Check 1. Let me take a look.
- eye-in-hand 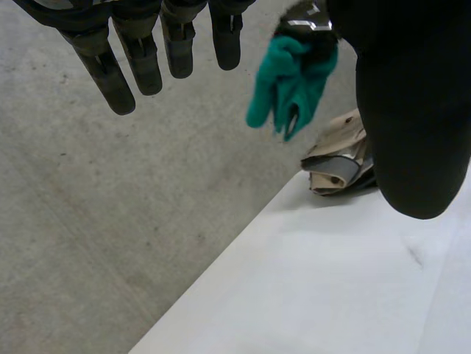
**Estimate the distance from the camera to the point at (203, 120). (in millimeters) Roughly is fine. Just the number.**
835

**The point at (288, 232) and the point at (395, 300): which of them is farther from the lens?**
point at (288, 232)

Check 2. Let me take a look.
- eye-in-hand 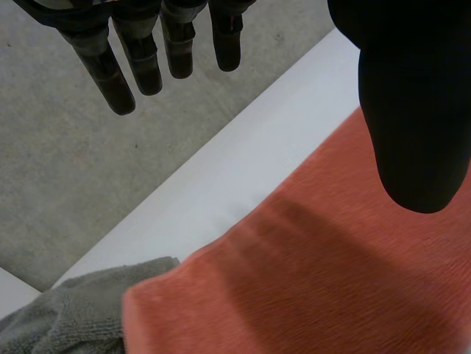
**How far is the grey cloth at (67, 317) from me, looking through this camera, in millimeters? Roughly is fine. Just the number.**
253

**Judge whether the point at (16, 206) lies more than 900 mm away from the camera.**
no

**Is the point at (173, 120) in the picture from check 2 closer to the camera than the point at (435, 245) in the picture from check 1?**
no

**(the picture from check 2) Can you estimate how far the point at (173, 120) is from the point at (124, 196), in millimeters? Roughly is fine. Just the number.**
201

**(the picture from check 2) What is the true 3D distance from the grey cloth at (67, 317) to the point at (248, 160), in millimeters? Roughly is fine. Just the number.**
292

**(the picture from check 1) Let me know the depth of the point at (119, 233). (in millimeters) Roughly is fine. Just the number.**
657

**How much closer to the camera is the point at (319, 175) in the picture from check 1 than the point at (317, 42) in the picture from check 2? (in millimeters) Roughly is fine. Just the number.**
118

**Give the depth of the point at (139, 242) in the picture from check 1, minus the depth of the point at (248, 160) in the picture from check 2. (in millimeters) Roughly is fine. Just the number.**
241

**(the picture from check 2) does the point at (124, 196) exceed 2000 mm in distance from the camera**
no

